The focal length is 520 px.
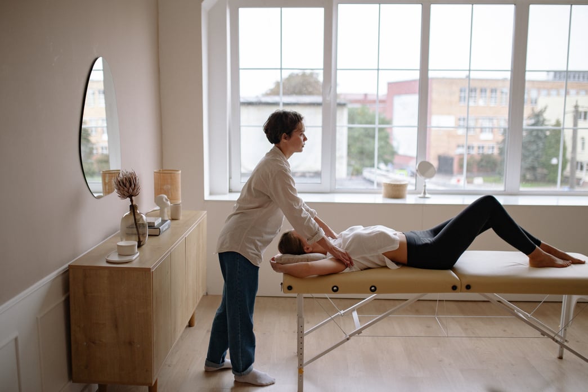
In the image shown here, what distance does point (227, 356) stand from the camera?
3033mm

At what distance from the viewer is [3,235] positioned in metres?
1.87

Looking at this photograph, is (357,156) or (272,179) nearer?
(272,179)

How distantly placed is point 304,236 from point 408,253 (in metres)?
0.58

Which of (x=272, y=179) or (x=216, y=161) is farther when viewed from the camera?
(x=216, y=161)

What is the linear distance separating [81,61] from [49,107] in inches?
15.2

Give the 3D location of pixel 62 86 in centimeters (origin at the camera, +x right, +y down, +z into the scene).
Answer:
(-102, -48, 227)

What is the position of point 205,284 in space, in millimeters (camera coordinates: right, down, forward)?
(-621, 621, 3607)

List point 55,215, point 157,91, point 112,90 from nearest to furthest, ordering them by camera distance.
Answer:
point 55,215, point 112,90, point 157,91

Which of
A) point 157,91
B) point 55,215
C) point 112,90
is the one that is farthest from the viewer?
point 157,91

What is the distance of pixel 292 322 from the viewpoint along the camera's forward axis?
11.5 ft

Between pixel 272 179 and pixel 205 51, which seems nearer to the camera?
pixel 272 179

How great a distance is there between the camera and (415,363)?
2.96 metres

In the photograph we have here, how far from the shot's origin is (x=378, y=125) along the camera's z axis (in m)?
4.19

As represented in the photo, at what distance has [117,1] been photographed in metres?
2.92

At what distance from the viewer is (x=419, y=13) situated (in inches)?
161

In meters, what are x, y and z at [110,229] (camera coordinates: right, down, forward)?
(-1.00, 0.18, 2.81)

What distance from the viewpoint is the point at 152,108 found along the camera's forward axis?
142 inches

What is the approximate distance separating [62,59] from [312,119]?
7.32ft

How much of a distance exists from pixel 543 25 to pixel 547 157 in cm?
106

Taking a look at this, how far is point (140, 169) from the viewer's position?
130 inches

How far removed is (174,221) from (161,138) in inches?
36.7

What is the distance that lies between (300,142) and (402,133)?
1892mm
